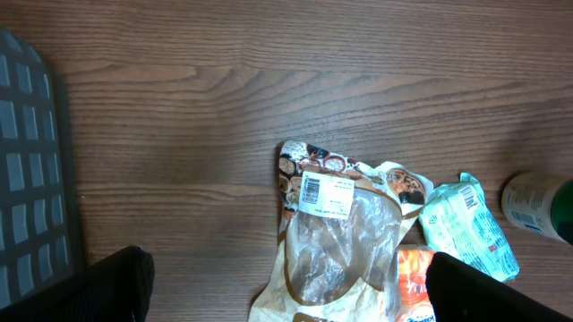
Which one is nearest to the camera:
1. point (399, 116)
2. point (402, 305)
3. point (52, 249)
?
point (52, 249)

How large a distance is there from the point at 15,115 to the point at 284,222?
230mm

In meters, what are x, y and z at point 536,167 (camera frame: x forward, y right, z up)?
(0.340, 0.294, -0.007)

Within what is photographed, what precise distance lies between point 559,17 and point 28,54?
540 millimetres

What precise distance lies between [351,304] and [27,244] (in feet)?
0.879

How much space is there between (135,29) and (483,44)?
0.378 metres

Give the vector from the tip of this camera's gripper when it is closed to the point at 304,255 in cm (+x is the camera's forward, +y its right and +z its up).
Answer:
(19.3, 1.8, -5.9)

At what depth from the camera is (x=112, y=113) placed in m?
0.294

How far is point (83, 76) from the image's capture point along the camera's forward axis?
290 mm

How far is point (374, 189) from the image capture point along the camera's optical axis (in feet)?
0.895

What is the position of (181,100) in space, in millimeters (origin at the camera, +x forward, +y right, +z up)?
(300, -110, 63)

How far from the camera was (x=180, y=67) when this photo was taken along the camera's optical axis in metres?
0.298

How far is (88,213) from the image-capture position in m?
0.296

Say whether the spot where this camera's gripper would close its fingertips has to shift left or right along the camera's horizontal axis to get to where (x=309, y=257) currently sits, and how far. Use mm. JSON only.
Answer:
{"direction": "right", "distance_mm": 22}

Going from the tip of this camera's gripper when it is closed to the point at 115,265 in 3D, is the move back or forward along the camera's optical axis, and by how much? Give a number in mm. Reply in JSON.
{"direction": "back", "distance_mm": 17}

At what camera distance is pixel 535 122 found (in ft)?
1.108

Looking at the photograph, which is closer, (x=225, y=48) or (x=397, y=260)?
(x=397, y=260)

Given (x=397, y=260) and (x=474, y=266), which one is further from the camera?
(x=474, y=266)

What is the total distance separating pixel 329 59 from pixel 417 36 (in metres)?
0.103

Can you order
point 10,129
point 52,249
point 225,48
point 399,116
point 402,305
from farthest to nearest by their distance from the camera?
point 399,116
point 225,48
point 402,305
point 52,249
point 10,129

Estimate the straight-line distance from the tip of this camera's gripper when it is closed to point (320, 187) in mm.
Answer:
178

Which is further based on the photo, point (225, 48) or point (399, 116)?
point (399, 116)

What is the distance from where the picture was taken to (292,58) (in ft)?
1.012

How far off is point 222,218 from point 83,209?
0.141 metres

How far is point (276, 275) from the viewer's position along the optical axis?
1.015ft

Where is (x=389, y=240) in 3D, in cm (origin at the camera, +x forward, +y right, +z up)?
(27.3, 9.5, -7.4)

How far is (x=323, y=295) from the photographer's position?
0.281 metres
